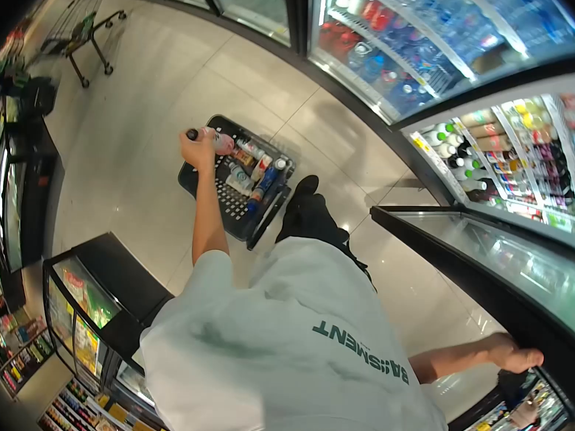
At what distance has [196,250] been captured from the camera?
0.44 m

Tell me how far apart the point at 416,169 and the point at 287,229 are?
3.223ft

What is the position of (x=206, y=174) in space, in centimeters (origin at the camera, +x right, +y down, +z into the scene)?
(-18.3, -9.4, 48.5)

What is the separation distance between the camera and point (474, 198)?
1.04 meters

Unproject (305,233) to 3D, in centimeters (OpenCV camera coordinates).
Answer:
(12.0, 11.4, 147.0)

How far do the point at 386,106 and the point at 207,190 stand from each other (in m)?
1.04

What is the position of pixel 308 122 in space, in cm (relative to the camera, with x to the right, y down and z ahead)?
(13.8, -64.5, 147.2)

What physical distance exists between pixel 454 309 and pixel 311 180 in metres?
1.76

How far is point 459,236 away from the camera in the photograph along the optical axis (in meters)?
1.16

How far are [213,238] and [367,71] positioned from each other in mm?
1158

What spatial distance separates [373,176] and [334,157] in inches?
11.88

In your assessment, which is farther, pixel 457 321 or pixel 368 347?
pixel 457 321

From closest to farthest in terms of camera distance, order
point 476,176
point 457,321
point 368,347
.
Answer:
point 368,347 → point 476,176 → point 457,321

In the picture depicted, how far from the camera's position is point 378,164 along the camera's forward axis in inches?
56.84

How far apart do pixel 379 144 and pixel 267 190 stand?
2.722ft

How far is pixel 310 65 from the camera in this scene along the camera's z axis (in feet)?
3.67

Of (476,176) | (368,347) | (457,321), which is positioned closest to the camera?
(368,347)

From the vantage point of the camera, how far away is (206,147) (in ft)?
1.67

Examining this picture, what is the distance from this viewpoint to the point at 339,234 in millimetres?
1509

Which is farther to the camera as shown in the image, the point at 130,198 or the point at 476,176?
the point at 130,198

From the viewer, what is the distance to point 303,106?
1450 millimetres

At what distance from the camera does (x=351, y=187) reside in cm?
154.0
